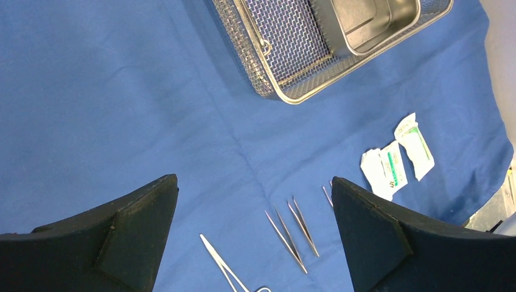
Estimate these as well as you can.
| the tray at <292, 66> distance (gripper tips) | 26.0 centimetres. |
